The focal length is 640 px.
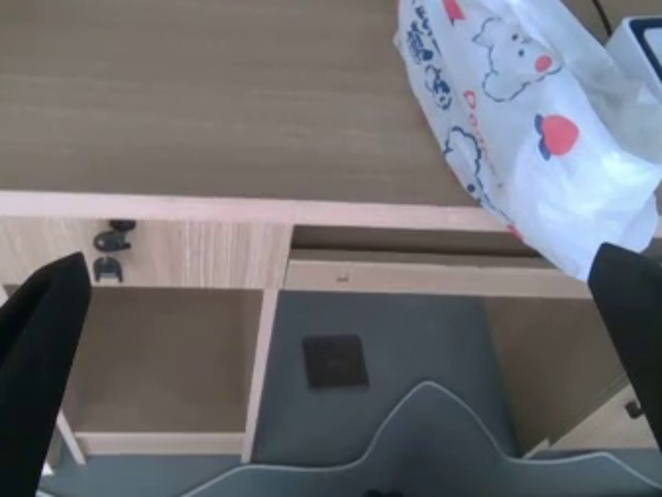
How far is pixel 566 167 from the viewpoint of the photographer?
16.41 inches

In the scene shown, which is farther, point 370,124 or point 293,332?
point 293,332

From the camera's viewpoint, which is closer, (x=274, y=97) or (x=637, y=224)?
(x=637, y=224)

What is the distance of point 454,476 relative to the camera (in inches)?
41.57

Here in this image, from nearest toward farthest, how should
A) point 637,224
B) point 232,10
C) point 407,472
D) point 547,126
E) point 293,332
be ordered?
point 547,126
point 637,224
point 232,10
point 407,472
point 293,332

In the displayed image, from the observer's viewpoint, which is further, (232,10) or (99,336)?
(99,336)

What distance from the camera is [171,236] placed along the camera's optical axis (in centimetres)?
51.0

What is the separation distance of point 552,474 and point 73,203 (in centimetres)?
94.0

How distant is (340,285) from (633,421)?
0.61 m

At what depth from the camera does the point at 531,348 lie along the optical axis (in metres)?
1.08

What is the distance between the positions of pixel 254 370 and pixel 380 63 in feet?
1.23

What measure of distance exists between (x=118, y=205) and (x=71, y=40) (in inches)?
7.38

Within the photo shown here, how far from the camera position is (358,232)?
0.58 metres

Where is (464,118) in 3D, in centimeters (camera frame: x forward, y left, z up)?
(48.0, -9.4, 9.1)

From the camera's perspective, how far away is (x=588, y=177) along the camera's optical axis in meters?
0.41

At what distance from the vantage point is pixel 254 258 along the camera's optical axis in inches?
21.69

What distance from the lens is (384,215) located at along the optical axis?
50.4cm

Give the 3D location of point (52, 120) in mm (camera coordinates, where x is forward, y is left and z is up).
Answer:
(490, 216, 99)

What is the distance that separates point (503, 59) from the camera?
445 millimetres

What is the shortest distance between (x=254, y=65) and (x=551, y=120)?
26.7cm

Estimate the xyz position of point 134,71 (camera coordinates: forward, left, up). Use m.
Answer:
(0.542, 0.166, 0.148)

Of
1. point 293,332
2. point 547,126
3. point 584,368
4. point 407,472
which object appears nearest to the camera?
point 547,126

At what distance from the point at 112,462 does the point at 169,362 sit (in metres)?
0.19
